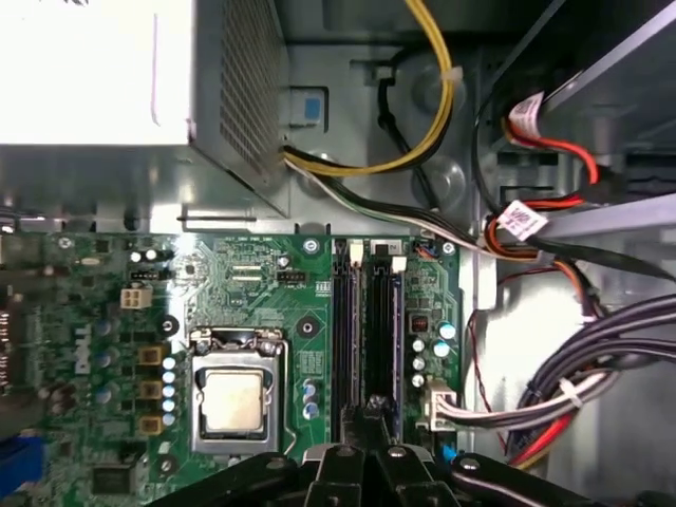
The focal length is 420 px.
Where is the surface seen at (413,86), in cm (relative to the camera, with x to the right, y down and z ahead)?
(4.3, -9.7, 23.4)

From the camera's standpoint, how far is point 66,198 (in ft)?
0.525

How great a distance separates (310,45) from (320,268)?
126mm

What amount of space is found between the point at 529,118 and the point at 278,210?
0.114 metres

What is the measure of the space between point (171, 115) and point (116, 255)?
16.8 cm

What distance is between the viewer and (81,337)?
0.224m

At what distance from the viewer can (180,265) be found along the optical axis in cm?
22.4

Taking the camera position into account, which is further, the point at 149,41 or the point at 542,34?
the point at 542,34

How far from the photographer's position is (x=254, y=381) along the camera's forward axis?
21.7 cm

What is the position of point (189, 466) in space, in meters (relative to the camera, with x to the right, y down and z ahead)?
(-0.079, 0.111, 0.223)

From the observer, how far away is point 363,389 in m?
0.214

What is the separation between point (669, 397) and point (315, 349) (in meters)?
0.209

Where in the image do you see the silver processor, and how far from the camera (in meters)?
[231,401], 0.217 meters

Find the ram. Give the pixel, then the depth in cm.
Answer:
(389, 317), 21.1 cm

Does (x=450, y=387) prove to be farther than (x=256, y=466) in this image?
Yes

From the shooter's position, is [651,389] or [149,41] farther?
[651,389]

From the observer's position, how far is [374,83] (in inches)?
9.21

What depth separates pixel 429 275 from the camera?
22.2cm

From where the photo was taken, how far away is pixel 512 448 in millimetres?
176
